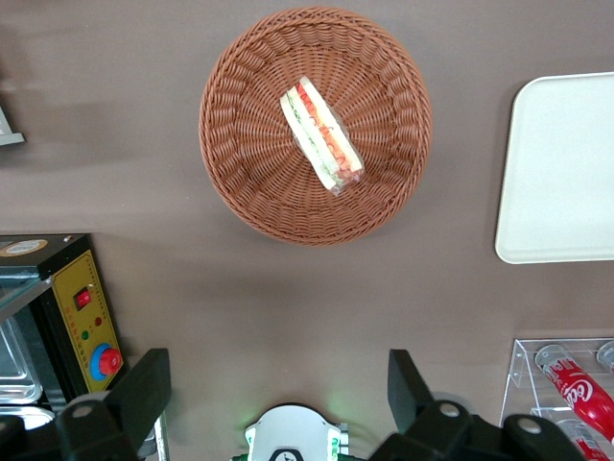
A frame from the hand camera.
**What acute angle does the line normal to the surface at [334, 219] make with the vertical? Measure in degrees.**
53 deg

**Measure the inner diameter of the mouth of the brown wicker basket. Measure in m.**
0.275 m

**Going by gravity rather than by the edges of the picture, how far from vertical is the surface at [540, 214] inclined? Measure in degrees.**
90 deg

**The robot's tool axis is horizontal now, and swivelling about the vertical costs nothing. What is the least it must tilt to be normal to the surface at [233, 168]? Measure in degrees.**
32 deg

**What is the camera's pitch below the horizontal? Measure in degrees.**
68 deg

